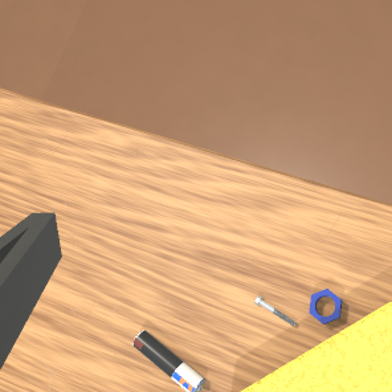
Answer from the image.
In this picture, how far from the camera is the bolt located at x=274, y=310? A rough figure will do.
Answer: 32 cm
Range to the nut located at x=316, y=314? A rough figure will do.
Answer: 30 cm
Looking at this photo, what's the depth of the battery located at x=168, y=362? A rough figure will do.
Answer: 32 cm
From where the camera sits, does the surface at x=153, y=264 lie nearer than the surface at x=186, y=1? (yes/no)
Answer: yes
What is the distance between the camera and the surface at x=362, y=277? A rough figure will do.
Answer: 31 cm
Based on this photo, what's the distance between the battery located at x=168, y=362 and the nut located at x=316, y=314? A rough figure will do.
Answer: 8 cm
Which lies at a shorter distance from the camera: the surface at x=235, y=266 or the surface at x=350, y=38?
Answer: the surface at x=235, y=266
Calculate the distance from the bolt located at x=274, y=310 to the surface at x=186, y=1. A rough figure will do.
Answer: 106 cm
